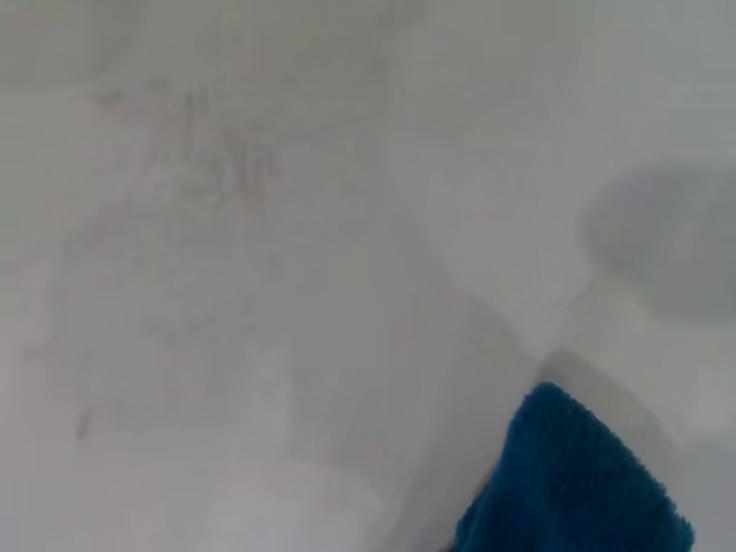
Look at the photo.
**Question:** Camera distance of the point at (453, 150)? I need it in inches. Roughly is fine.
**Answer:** about 10 in

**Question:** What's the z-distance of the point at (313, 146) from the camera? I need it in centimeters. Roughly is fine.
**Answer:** about 26 cm

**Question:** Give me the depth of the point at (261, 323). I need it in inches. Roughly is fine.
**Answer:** about 10 in

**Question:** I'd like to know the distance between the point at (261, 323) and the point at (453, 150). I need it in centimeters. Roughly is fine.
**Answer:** about 10 cm

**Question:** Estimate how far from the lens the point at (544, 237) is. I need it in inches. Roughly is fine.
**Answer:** about 10 in

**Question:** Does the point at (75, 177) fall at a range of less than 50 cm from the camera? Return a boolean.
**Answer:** true

